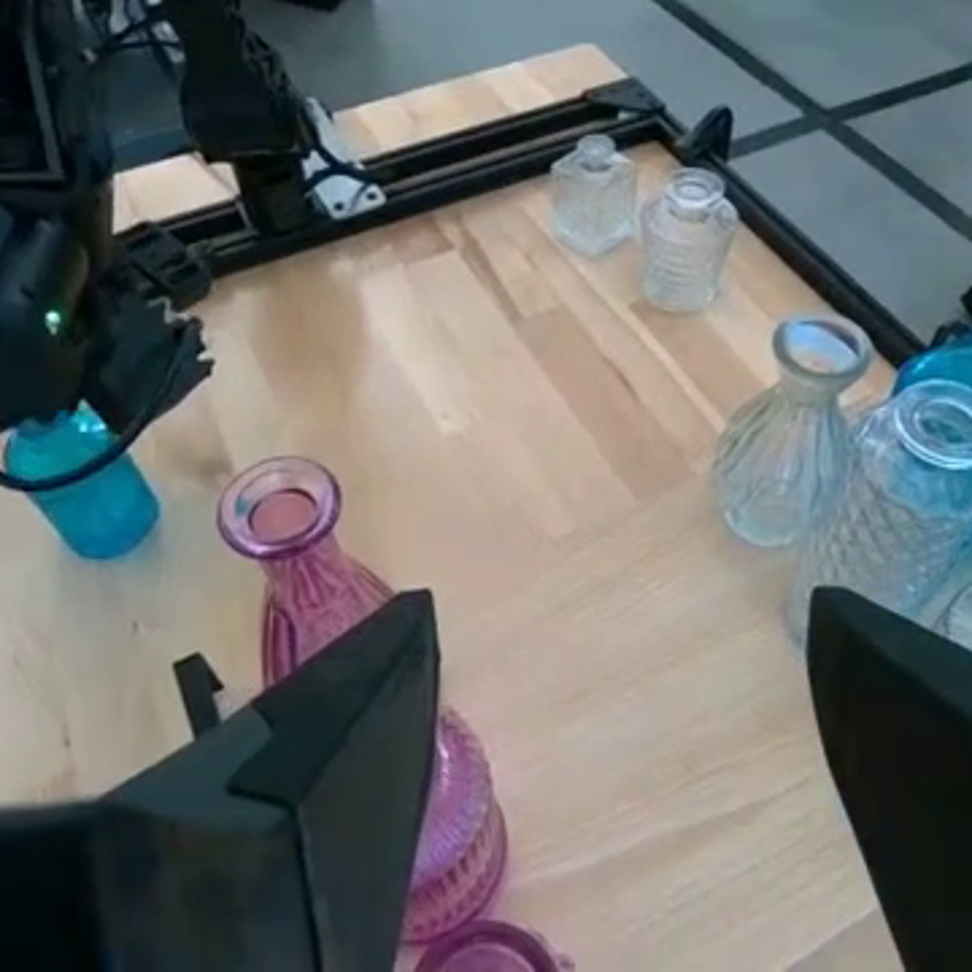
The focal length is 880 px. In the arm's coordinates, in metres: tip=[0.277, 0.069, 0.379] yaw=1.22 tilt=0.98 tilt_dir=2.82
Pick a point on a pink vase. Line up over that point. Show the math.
Pink vase: at (279, 503)
Going straight down, the gripper lands at: (615, 940)
Gap right in the picture ≈ -0.093 m
Gap up in the picture ≈ 0.093 m
Picture right, in the arm's axes = (cos(yaw), sin(yaw)) = (cos(1.22), sin(1.22)) = (0.344, 0.939)
Picture up, in the arm's axes = (-sin(yaw), cos(yaw)) = (-0.939, 0.344)
Move = gap right * picture right + gap up * picture up = -0.093 * (0.344, 0.939) + 0.093 * (-0.939, 0.344) = (-0.119, -0.055) m
Target = tip + move = (0.277, 0.069) + (-0.119, -0.055) = (0.158, 0.014) m
Distance to move = sqrt((-0.119)^2 + (-0.055)^2) = 0.131 m
Lined up before moving (within 0.02 m)? 0.131 >= 0.02, so no
